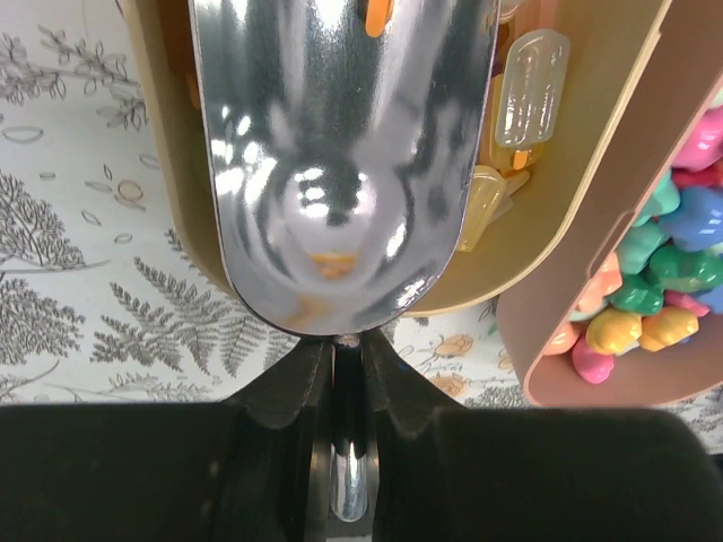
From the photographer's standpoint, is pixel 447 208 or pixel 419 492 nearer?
pixel 419 492

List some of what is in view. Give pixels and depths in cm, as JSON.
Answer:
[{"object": "metal scoop", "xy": [339, 158], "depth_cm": 9.0}, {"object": "pink dish", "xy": [542, 350], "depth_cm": 15.7}]

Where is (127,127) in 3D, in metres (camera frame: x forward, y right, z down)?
(0.132, -0.068, -0.045)

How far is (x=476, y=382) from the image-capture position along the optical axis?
0.250m

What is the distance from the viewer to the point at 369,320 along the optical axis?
11.0 cm

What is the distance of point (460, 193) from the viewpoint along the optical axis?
0.329ft

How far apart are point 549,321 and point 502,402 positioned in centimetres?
13.3

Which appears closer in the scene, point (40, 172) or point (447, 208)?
point (447, 208)

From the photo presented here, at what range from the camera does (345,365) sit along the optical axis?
0.113 metres

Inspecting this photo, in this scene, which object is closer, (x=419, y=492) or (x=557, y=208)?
(x=419, y=492)

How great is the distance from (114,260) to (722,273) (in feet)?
0.729

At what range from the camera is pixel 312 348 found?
0.112 meters

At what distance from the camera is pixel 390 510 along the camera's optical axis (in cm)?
6.5

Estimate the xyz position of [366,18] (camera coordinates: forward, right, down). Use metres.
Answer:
(0.078, 0.002, -0.046)

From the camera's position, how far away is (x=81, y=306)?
18.0cm

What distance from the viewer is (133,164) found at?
0.460ft

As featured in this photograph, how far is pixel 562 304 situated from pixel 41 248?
18.4 centimetres

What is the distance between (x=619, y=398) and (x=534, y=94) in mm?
157
